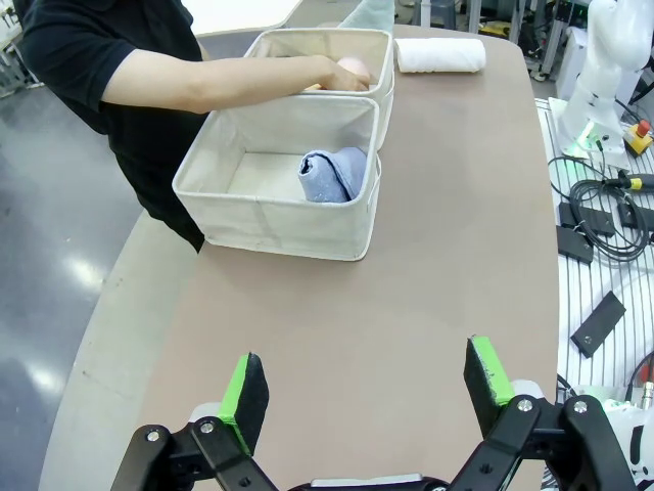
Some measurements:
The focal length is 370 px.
Query: The point at 527,47 or the point at 180,401, farther from camera?
Result: The point at 527,47
Query: Find the distance between the point at 29,148 and the camera. Measure in feet. No need to be exact.
Result: Roughly 8 feet
Query: Is the point at 603,57 less than 1.4 feet away from where the picture was taken? Answer yes or no.
Result: No
Query: Could you estimate how much farther the point at 50,409 is from the camera than the point at 584,84? Measure in feet. No need to be exact.
Result: Roughly 2 feet
Query: What depth does the camera see the point at 540,73 at? Measure in feet. No need to be exact.
Result: Roughly 7 feet
